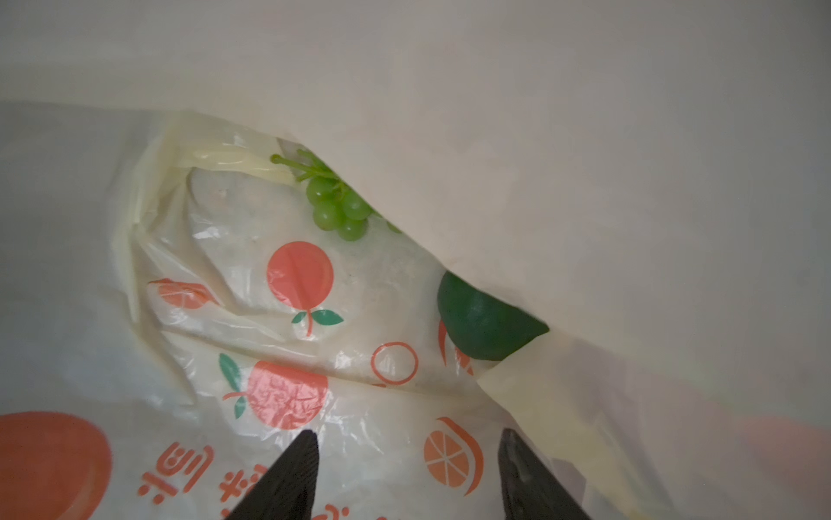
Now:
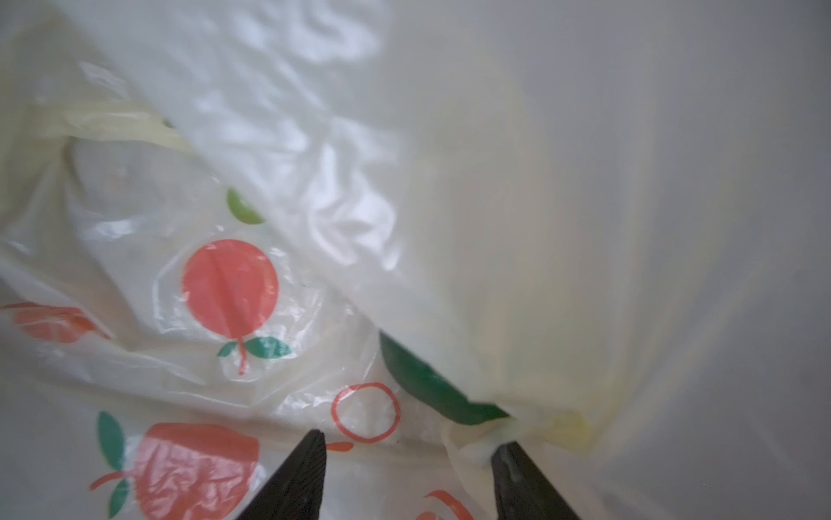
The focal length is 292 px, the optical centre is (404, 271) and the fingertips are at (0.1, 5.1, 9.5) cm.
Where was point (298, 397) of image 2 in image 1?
[348, 352]
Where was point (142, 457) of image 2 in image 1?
[252, 382]
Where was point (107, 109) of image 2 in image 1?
[221, 149]
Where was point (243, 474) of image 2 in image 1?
[318, 396]
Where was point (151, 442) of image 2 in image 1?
[257, 373]
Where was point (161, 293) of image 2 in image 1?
[252, 277]
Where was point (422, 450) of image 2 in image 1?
[433, 390]
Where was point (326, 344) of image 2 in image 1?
[367, 315]
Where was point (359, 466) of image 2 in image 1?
[390, 400]
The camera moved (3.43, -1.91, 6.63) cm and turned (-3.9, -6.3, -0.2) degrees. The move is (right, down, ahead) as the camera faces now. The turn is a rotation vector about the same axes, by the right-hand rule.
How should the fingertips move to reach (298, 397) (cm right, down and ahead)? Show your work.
Same point in image 1: (348, 352)
Lens distortion: small
With the camera's turn undone = (348, 352) rotated by (3.9, 6.3, 0.2) degrees = (381, 330)
Shift in x = 381 - 298 = 83 px
Pixels from centre = 381 - 404 = -23 px
Depth = (focal length * move right - pixels from centre * move ahead) / shift = (292 * 3.43 - (-23) * 6.63) / 83 = (1001.56 - (-152.49)) / 83 = 1154.05 / 83 = 13.9 cm
Right of the camera ~ -5.1 cm
Down from the camera ~ 5.6 cm
Offset = (right, down, depth) - fingertips = (-5.1, 5.6, 13.9) - (0.1, 5.1, 9.5) = (-5.2, 0.5, 4.4) cm
Would the fingertips close on that exact spot? no
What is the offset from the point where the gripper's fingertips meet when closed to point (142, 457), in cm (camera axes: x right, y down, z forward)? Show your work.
Same point in image 1: (252, 382)
Lens distortion: small
With the camera's turn undone = (252, 382) rotated by (3.9, 6.3, 0.2) degrees = (293, 355)
Shift in x = 293 - 142 = 151 px
Pixels from centre = 293 - 404 = -111 px
Depth = (focal length * move right - pixels from centre * move ahead) / shift = (292 * 3.43 - (-111) * 6.63) / 151 = (1001.56 - (-735.93)) / 151 = 1737.49 / 151 = 11.5 cm
Right of the camera ~ -10.4 cm
Down from the camera ~ 6.8 cm
Offset = (right, down, depth) - fingertips = (-10.4, 6.8, 11.5) - (0.1, 5.1, 9.5) = (-10.5, 1.7, 2.0) cm
Would the fingertips close on that exact spot? no
